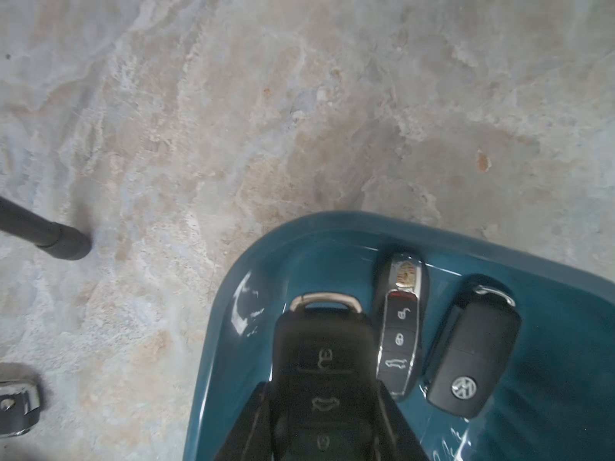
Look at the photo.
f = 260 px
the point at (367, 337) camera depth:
8 cm
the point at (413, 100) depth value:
14 cm
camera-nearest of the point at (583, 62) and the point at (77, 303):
the point at (583, 62)
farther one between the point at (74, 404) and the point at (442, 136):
the point at (74, 404)
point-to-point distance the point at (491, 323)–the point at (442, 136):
10 cm
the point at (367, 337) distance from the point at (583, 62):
17 cm
